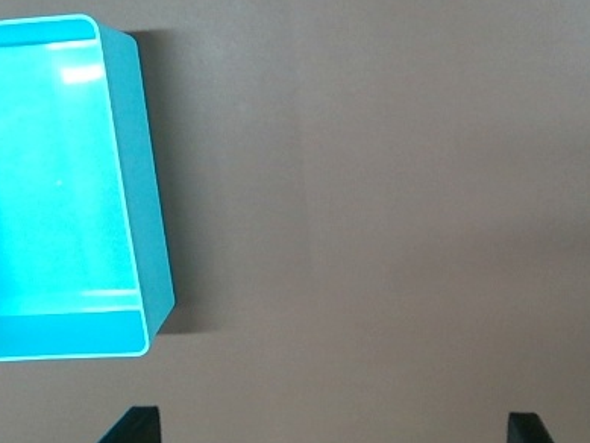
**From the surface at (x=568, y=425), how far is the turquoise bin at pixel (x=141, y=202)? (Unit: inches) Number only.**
21

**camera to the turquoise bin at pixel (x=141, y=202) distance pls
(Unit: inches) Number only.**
25

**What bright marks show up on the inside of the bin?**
There are pale, shiny reflections of light on the inside of the bin.

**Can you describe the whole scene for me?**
An empty turquoise bin sits at the left, partly cut off by the edge of the photo, and casts a shadow to its right. The rest of the flat greyish-brown surface is bare. Two dark gripper tips poke in at the bottom edge.

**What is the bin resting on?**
A flat greyish-brown surface

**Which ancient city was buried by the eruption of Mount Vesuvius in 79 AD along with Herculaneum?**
Pompeii was buried along with Herculaneum by the eruption of Mount Vesuvius.

